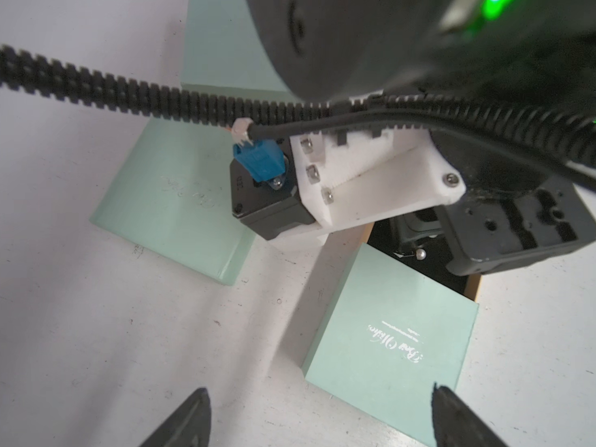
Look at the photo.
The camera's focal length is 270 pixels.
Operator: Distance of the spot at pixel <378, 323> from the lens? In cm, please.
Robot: 17.6cm
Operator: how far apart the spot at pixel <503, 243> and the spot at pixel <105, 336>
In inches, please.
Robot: 9.3in
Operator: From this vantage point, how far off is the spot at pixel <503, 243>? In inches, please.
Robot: 4.1in
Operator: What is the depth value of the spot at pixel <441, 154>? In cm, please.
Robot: 10.6cm
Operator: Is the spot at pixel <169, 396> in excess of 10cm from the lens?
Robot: yes
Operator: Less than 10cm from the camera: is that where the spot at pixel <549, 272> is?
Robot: no
